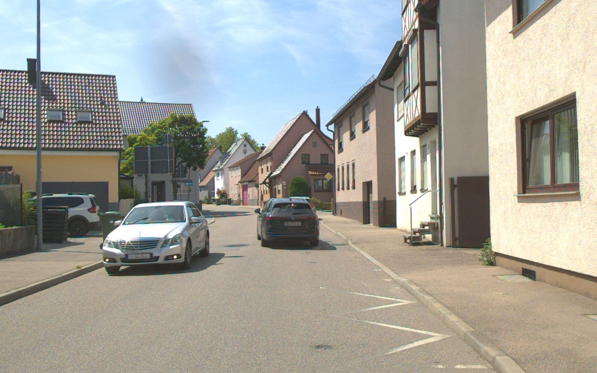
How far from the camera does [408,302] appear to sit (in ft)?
28.9

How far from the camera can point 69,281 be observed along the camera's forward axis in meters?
12.1

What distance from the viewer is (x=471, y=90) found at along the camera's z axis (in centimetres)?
1683

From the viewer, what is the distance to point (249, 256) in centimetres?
1574

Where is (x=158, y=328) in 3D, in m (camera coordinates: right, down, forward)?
(-1.67, 1.61, 7.18)

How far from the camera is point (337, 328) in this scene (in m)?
7.08

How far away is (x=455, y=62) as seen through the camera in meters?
16.8

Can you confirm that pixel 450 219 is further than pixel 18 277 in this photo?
Yes

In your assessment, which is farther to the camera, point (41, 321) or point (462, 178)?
point (462, 178)

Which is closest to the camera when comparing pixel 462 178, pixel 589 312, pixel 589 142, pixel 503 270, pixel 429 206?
pixel 589 312

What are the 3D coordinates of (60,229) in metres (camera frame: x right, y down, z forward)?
(-8.03, 1.37, 20.36)

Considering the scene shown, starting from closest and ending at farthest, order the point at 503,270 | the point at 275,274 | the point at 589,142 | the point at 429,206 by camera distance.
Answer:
1. the point at 589,142
2. the point at 503,270
3. the point at 275,274
4. the point at 429,206

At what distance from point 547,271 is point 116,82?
1263 inches

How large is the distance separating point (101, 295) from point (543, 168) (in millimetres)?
7836

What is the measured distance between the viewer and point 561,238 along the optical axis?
9.03m

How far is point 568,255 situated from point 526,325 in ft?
8.79

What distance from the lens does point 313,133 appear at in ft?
217

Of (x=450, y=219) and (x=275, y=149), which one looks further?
(x=275, y=149)

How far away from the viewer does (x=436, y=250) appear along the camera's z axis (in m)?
15.6

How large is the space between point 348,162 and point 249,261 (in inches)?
900

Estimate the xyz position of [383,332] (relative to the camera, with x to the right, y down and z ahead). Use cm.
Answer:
(96, 157, 685)

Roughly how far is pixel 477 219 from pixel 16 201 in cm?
1313

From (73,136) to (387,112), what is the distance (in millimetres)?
16811
